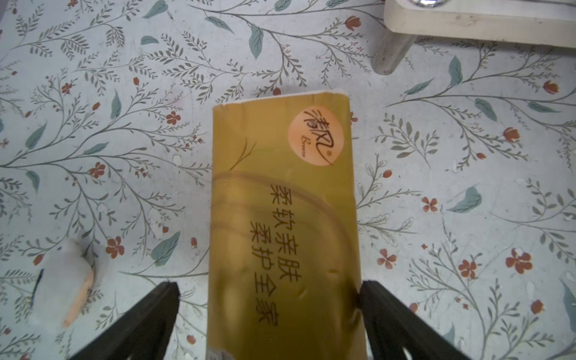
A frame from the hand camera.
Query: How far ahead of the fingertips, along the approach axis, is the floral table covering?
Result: about 18.2 cm
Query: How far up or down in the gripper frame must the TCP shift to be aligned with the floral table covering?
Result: 8.4 cm up
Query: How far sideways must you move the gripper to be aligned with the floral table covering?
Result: 17.1 cm left
